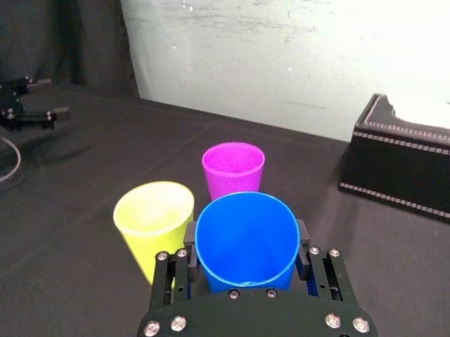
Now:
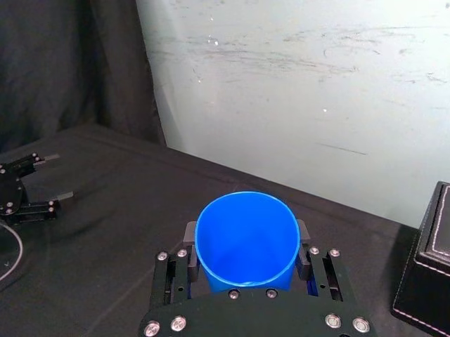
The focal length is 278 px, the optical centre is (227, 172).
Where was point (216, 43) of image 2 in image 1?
[191, 8]
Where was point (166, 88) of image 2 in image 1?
[142, 56]
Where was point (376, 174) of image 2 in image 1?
[333, 126]
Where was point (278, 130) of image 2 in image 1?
[248, 91]
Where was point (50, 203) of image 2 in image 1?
[48, 113]
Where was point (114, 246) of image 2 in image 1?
[104, 163]
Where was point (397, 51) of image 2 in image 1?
[348, 11]
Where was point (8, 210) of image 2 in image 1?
[10, 115]
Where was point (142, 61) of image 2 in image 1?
[119, 23]
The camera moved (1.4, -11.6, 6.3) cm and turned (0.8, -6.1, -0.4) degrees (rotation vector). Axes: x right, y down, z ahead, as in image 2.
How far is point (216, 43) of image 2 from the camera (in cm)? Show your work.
Match in image 1: (191, 8)
Lens distortion: small
With the camera's turn undone = (191, 8) rotated by (-0.8, 6.1, 0.4) degrees = (222, 14)
Parallax in y = 14 - 43 = -29 px
Pixels from centre = 14 - 172 = -158 px
Depth = (focal length · move down - pixels from centre · move ahead) / parallax = (278 · (-11.6) - (-158) · 6.3) / (-29) = (-3224.8 - (-995.4)) / (-29) = -2229.4 / (-29) = 76.9 cm
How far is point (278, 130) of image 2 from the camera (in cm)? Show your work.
Match in image 1: (248, 91)
Lens distortion: small
With the camera's turn undone = (248, 91) rotated by (-0.8, 6.1, 0.4) degrees = (279, 94)
Parallax in y = 94 - 130 = -36 px
Pixels from centre = 94 - 172 = -78 px
Depth = (focal length · move down - pixels from centre · move ahead) / parallax = (278 · (-11.6) - (-78) · 6.3) / (-36) = (-3224.8 - (-491.4)) / (-36) = -2733.4 / (-36) = 75.9 cm
